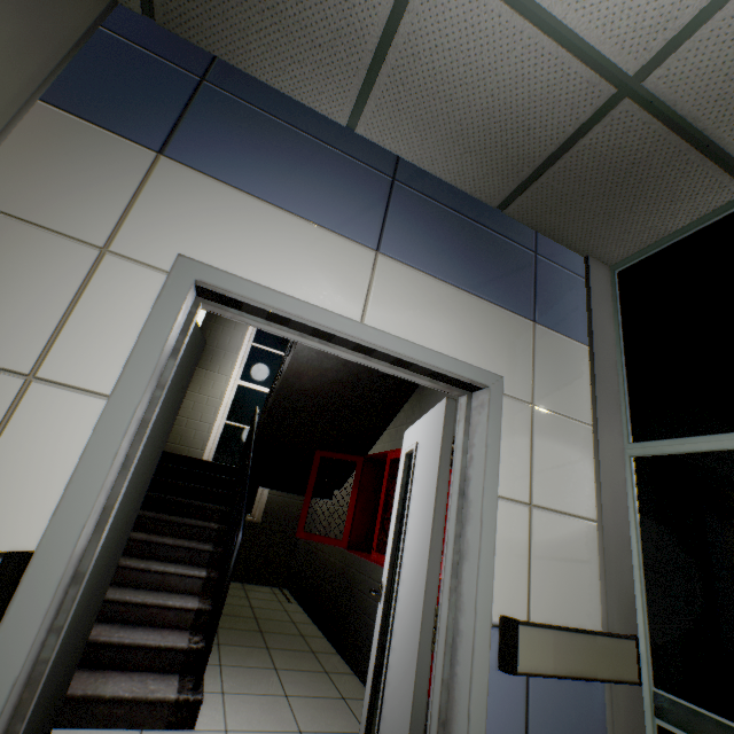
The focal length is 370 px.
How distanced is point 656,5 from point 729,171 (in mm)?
959

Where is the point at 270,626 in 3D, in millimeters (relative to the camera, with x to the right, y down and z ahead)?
(-1185, 3177, 4488)

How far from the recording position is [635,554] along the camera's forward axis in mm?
1828

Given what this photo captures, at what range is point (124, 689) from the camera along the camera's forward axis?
2260 millimetres

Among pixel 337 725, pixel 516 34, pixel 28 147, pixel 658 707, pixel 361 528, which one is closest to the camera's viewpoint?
pixel 28 147

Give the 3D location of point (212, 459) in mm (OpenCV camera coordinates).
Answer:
(-2947, 1764, 7012)

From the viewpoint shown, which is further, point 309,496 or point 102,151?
point 309,496

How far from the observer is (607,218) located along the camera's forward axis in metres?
2.18

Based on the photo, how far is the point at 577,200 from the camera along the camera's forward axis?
2.11 meters

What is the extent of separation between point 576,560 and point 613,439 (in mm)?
699

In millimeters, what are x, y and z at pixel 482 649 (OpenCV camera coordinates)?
(440, 1079, 1400)

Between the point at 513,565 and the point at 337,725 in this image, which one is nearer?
the point at 513,565

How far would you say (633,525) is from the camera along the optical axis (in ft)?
6.16

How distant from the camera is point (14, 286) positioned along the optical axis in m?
1.18

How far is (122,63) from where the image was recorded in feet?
5.13

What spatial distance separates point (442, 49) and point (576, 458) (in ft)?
6.65

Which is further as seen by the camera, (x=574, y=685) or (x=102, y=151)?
(x=574, y=685)

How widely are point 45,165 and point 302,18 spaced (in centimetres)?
119

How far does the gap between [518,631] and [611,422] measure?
4.05 ft

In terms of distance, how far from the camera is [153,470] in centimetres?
165

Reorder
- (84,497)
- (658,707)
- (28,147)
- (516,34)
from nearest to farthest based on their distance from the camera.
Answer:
(84,497) < (28,147) < (516,34) < (658,707)

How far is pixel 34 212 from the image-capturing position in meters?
1.27

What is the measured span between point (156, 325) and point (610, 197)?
7.79 ft
